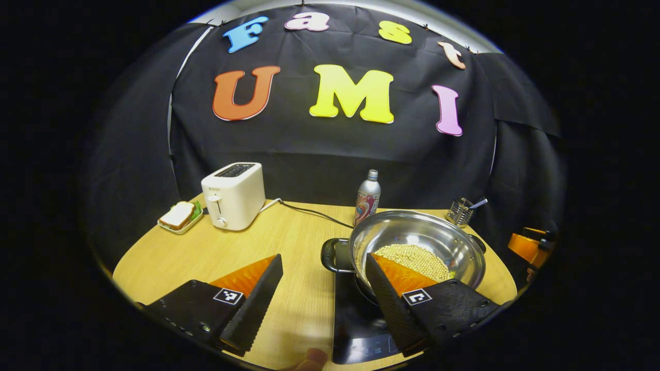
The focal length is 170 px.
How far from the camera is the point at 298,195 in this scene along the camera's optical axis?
0.68m

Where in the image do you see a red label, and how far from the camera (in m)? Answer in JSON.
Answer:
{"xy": [366, 202], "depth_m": 0.421}

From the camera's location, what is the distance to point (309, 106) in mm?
573

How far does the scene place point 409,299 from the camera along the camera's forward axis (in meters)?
0.06

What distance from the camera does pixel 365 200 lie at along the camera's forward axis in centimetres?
41.9

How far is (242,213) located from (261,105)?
48.6cm

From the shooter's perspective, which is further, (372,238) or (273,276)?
(372,238)

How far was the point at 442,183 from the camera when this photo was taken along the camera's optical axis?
662 millimetres

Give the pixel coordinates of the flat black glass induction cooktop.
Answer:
(356, 319)

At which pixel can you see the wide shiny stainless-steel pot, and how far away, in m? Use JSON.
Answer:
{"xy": [454, 247], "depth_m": 0.256}

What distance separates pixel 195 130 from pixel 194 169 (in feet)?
0.69

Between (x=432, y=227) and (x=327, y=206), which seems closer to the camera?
(x=432, y=227)

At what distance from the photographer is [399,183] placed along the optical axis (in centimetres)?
66.0

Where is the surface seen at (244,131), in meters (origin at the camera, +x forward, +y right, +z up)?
(0.577, -0.347, 0.264)

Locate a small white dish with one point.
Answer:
(181,231)

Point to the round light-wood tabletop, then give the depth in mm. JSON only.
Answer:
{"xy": [289, 247], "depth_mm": 366}

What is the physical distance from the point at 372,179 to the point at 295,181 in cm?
35.2

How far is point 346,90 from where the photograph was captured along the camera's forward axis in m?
0.56

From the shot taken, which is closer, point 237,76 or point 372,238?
point 372,238

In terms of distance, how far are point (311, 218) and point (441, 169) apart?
632 millimetres

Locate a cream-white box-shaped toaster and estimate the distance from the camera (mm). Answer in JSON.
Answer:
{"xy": [233, 195], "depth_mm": 349}

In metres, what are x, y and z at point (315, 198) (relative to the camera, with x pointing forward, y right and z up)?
(0.687, -0.058, -0.047)

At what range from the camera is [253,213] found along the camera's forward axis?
17.63 inches
